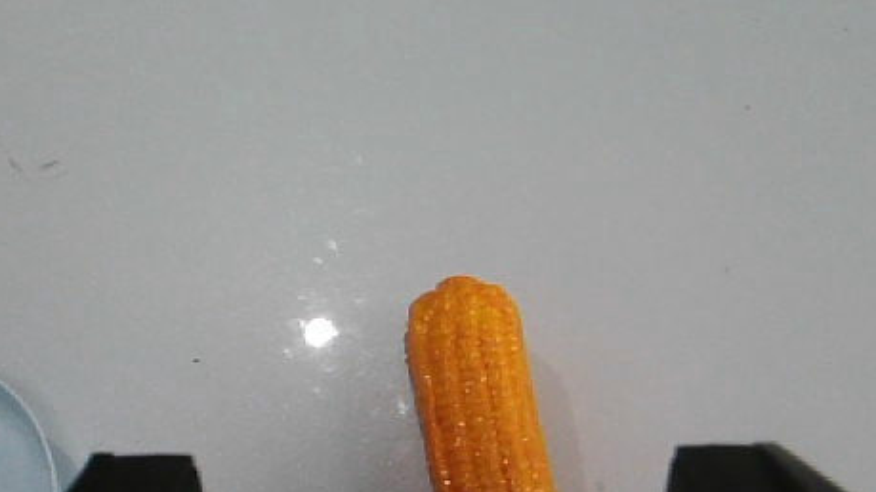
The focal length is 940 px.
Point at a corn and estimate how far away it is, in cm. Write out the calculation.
Location: (478, 407)
Edge pixels: (432, 480), (546, 456)
Size in pixels = √((546 − 432)² + (480 − 456)²) = 116 px
True size ≈ 4.1 cm
Distance = focal length × true size ÷ size in pixels = 940 × 4.1 ÷ 116 = 33.2 cm
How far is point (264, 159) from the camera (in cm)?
47.0
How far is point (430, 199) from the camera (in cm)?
43.5
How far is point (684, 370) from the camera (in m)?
0.367
